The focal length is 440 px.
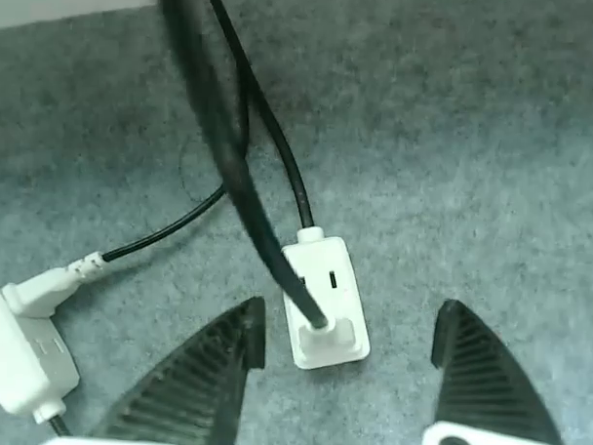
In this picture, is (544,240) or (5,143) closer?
(544,240)

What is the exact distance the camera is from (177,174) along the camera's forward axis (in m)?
0.23

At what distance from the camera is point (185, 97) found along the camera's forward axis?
0.24 m

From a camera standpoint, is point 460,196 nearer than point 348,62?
Yes

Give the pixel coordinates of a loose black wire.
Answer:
[247, 182]

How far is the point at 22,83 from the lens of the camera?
0.25 metres

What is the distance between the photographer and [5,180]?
238 millimetres

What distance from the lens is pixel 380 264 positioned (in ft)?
0.66

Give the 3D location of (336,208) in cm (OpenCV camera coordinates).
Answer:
(1.9, -0.7, 21.1)

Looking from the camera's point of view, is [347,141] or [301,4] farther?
[301,4]

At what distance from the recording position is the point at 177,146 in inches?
9.08

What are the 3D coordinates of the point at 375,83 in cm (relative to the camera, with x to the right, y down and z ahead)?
(4.0, -7.2, 22.6)

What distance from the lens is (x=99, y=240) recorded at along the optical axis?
0.730 feet

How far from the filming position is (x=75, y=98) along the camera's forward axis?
24.6 centimetres

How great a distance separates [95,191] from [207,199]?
0.06m

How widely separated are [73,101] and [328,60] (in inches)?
5.56

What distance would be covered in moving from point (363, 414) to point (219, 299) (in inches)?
3.20

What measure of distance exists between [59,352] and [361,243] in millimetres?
146
